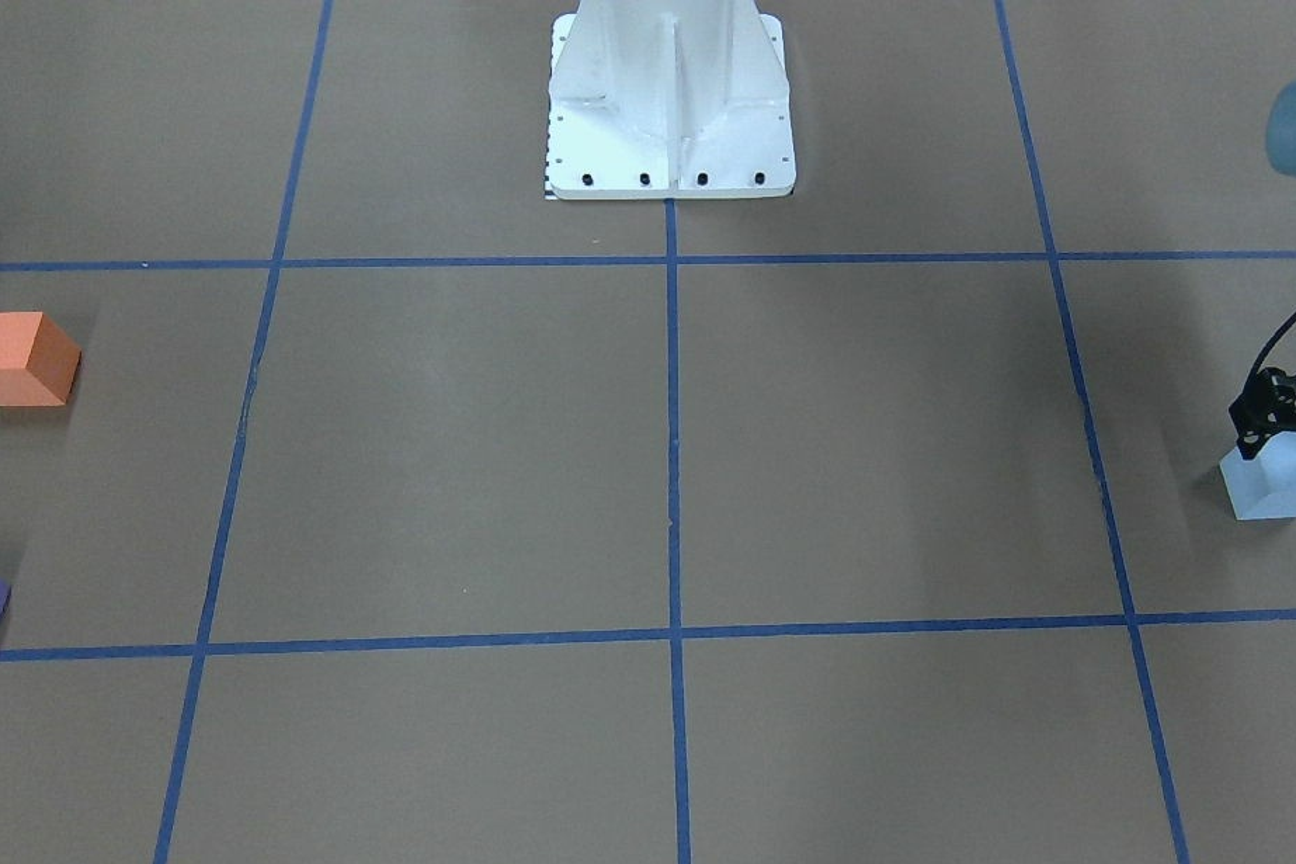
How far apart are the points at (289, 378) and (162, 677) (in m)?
0.29
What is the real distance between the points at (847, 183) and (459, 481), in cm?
52.5
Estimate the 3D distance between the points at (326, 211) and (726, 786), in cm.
71.4
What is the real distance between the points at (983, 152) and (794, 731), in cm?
68.1
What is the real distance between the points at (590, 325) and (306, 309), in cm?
27.8
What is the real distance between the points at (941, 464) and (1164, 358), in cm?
26.8
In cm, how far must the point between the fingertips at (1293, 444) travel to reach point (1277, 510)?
6.9
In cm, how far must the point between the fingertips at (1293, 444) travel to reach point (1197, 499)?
10.0
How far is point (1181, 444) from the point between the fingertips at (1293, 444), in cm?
10.8
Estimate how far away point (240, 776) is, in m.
0.77
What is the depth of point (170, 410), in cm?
90.0
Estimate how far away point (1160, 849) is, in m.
0.78
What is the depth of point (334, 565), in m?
0.85
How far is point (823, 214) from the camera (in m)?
1.03
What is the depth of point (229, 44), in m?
1.09
